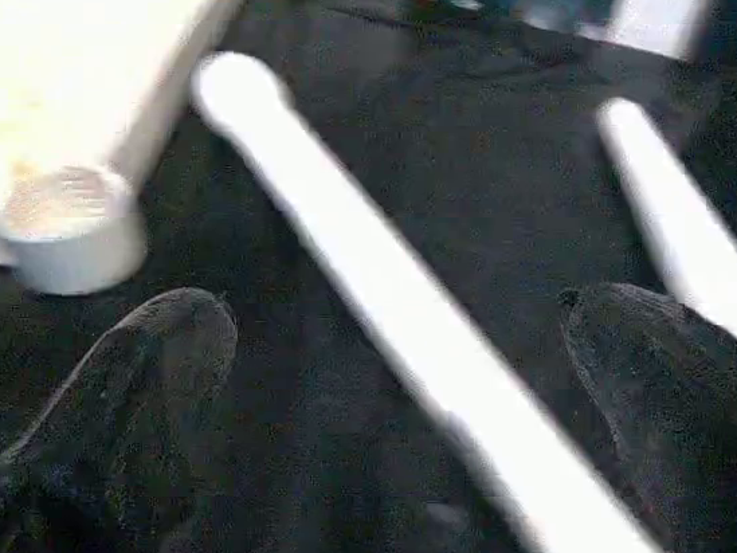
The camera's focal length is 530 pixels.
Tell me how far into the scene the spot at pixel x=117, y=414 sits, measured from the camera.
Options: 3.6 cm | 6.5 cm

6.5 cm

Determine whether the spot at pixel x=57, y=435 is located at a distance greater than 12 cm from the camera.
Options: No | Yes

No

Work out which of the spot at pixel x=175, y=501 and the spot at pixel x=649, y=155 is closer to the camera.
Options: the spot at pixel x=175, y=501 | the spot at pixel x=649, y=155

the spot at pixel x=175, y=501

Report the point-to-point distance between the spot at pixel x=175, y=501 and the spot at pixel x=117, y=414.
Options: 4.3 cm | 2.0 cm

2.0 cm

